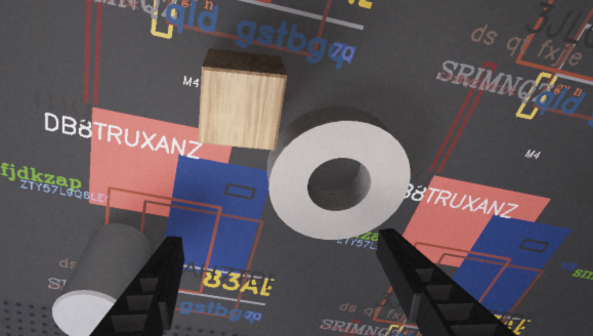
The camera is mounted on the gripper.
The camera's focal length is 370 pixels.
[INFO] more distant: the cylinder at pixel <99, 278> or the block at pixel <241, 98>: the cylinder
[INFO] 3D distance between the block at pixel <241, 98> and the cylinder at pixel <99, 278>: 11 centimetres
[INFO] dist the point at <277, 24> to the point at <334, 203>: 10 centimetres
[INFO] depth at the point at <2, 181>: 19 centimetres
